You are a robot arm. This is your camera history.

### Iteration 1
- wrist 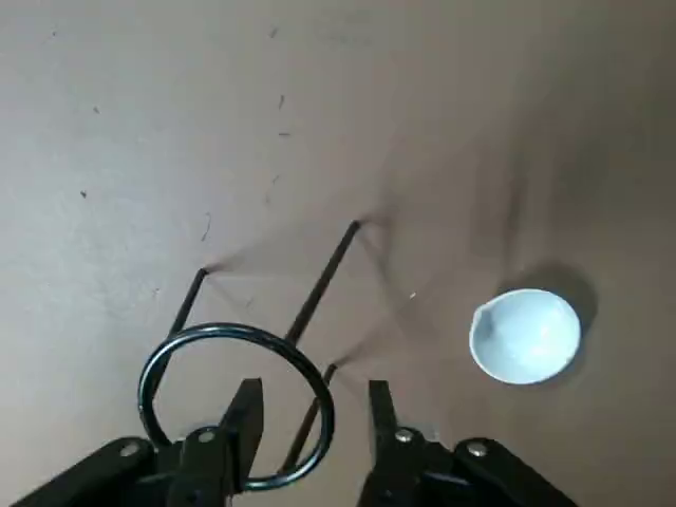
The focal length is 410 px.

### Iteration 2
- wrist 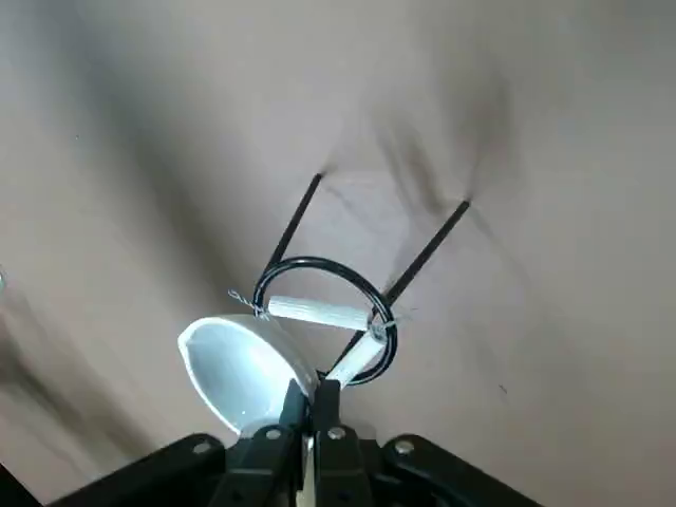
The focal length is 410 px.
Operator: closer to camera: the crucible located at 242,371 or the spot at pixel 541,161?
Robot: Between the crucible located at 242,371 and the spot at pixel 541,161, the one closer to the camera is the crucible located at 242,371.
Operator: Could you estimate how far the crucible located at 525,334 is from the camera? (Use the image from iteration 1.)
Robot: The distance between the lens and the crucible located at 525,334 is 27.3 centimetres.
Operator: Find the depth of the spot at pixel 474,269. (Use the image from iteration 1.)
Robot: Looking through the camera, the spot at pixel 474,269 is about 26.8 centimetres away.
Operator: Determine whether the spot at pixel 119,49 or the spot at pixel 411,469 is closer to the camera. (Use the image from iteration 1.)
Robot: Depth-wise, of the spot at pixel 119,49 and the spot at pixel 411,469, the nearer is the spot at pixel 411,469.
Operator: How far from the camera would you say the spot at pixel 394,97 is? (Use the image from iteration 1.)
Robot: The spot at pixel 394,97 appears at a camera distance of 23.8 centimetres.
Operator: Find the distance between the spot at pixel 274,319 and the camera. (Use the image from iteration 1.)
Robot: The distance from the camera to the spot at pixel 274,319 is 29.2 centimetres.
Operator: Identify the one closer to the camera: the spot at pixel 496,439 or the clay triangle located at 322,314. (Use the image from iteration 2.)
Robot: Comparing how far the spot at pixel 496,439 and the clay triangle located at 322,314 are from the camera, the nearer is the clay triangle located at 322,314.
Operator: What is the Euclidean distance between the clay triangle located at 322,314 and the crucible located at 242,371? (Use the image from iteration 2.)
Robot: The distance of the clay triangle located at 322,314 from the crucible located at 242,371 is about 6.2 centimetres.
